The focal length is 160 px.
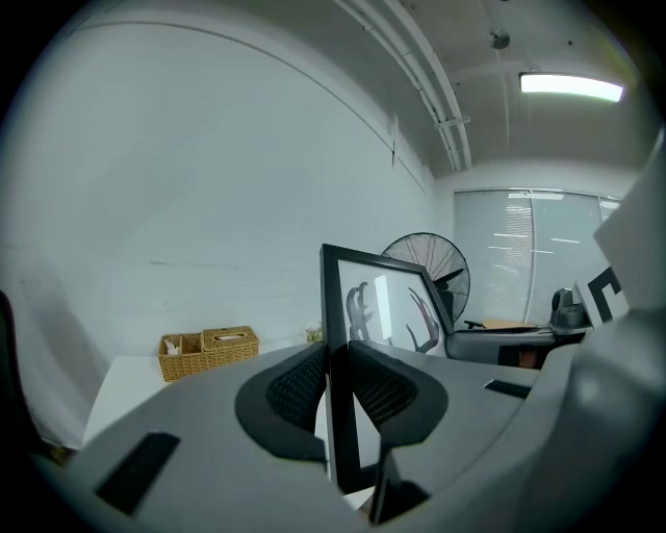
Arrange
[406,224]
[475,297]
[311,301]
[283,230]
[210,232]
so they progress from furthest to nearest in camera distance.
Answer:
[475,297]
[406,224]
[311,301]
[283,230]
[210,232]

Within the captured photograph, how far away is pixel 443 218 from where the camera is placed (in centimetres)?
187.8

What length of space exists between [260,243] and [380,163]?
1.000m

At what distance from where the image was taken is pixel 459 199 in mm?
1745

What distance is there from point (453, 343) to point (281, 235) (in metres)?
0.605

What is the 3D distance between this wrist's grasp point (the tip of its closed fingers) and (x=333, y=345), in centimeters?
1.1

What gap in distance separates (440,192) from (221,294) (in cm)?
268.9

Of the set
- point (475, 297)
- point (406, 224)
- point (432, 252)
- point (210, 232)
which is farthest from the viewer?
point (475, 297)

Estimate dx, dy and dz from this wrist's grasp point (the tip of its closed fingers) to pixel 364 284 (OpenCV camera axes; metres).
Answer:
(0.022, -0.035, 0.038)

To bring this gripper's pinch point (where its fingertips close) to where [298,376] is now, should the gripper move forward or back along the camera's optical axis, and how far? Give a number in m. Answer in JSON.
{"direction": "back", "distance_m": 0.039}

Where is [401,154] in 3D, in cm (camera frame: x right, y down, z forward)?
(62.6, -103.3, 122.2)

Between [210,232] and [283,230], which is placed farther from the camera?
[283,230]

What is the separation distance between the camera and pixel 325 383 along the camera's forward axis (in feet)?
0.319

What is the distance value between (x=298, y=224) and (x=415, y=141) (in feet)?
6.512

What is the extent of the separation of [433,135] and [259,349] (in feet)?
10.314

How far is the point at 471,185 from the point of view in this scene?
5.236 feet

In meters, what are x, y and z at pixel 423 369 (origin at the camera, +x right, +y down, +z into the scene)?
(0.042, 0.050, 0.061)

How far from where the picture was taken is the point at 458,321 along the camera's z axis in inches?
63.75

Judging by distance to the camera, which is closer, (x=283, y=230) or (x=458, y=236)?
(x=283, y=230)

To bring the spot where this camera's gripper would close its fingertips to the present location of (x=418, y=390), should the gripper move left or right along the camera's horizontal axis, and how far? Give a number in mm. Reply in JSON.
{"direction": "right", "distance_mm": 25}

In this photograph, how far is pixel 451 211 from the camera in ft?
5.941

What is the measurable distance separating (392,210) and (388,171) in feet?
1.036

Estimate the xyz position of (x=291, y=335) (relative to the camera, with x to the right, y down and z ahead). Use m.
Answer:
(-0.191, 0.322, 0.667)

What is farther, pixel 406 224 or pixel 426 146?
pixel 426 146

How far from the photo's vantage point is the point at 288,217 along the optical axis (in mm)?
608

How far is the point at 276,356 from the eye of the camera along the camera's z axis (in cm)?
7.9

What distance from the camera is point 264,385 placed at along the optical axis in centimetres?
5.2
